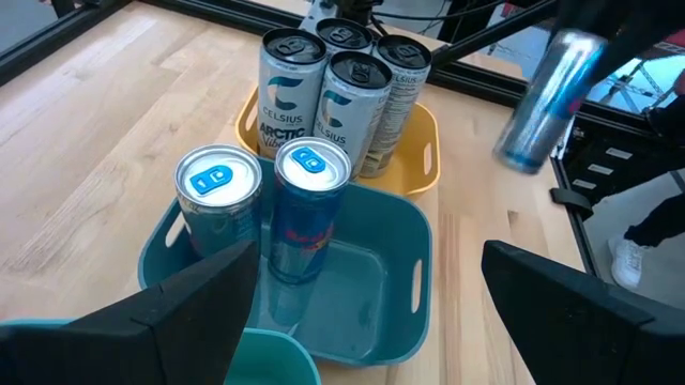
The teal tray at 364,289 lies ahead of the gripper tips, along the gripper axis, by 18.6 centimeters.
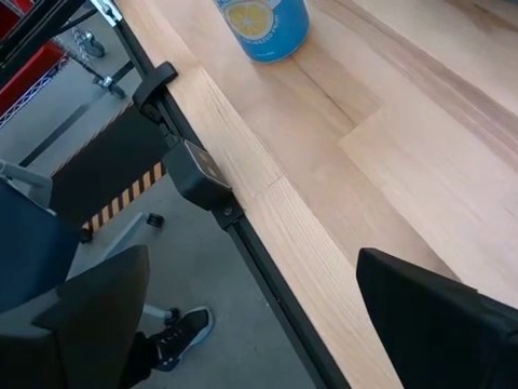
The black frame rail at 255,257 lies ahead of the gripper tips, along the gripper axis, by 15.2 centimeters.
